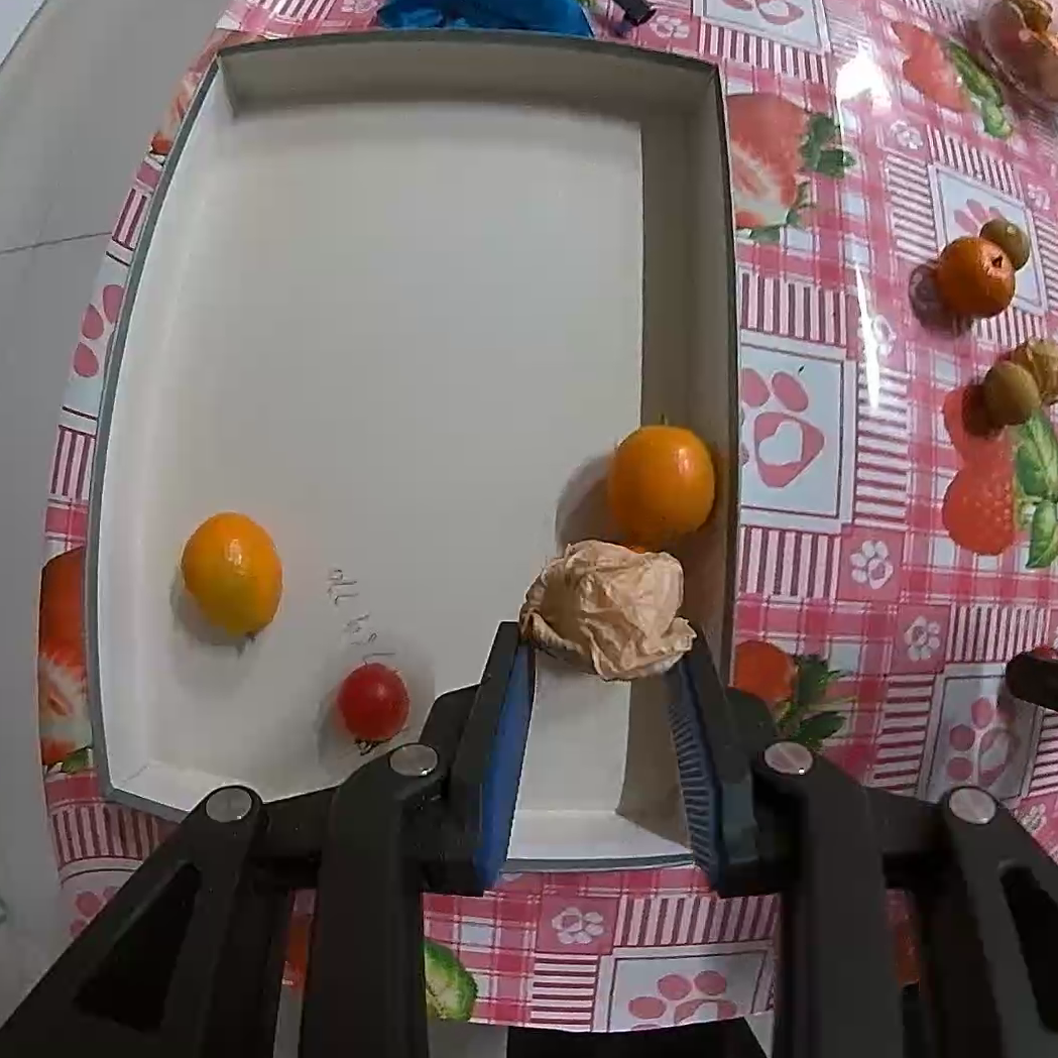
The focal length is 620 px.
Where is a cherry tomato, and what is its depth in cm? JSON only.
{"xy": [371, 700], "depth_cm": 17.6}
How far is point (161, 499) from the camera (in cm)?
19.0
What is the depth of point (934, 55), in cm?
26.9
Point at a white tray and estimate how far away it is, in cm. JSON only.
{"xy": [716, 222], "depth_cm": 20.3}
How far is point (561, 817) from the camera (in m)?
0.197
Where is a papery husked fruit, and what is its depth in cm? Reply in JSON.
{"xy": [607, 607], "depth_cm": 10.7}
